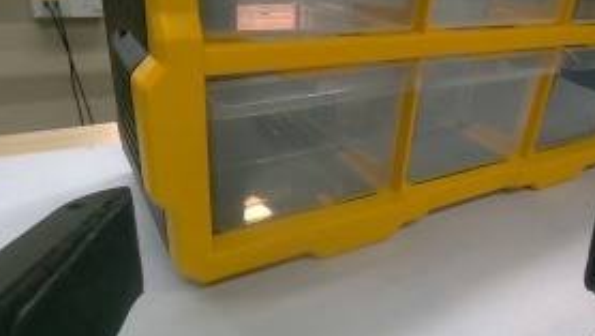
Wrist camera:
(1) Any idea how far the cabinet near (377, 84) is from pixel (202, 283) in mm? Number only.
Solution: 134
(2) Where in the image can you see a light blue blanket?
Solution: not visible
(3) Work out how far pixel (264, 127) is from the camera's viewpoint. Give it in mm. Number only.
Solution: 225
